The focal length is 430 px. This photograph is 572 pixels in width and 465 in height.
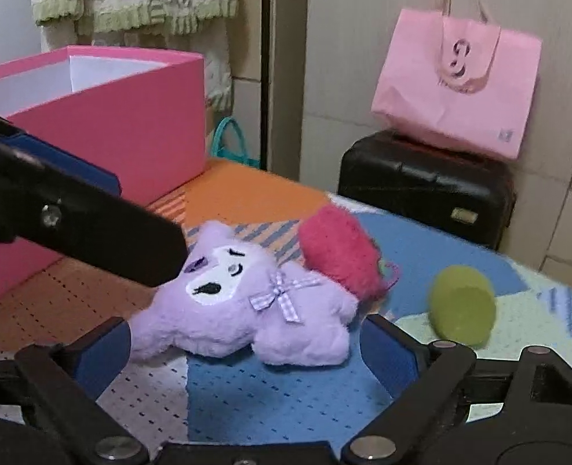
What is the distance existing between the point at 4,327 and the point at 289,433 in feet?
0.57

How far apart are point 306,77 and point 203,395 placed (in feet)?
3.25

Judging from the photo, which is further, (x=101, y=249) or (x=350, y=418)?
(x=350, y=418)

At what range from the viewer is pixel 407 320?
250 mm

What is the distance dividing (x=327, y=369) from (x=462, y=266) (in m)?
0.10

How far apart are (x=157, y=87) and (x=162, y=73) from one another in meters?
0.01

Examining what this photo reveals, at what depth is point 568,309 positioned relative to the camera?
0.27 m

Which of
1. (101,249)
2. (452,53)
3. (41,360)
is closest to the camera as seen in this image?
(41,360)

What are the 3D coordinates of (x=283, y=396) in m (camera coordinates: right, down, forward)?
(0.000, 0.079, 0.200)

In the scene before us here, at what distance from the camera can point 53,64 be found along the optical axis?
407 mm

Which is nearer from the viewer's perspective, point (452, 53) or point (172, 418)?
point (172, 418)

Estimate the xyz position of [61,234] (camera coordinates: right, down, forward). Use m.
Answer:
(-0.051, 0.001, 0.089)

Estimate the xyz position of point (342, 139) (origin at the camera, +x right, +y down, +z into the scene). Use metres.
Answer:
(0.147, -0.238, 1.091)

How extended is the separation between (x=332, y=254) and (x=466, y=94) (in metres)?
0.69

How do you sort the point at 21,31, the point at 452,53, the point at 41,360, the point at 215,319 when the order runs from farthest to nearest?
the point at 21,31, the point at 452,53, the point at 215,319, the point at 41,360

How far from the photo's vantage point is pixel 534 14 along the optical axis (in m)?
0.72

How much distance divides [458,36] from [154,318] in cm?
83.0

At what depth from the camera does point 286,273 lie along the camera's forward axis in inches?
8.82

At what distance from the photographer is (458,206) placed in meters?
0.77

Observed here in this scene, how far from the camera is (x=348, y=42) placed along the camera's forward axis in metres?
0.96

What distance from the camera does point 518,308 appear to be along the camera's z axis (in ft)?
0.87

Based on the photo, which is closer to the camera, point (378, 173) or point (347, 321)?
point (347, 321)

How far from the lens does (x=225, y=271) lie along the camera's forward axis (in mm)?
221
